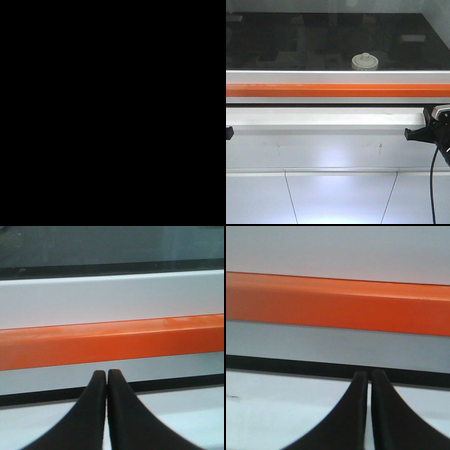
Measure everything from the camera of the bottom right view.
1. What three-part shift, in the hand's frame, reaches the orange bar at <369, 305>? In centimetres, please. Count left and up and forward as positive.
-0.1, 3.1, 4.8
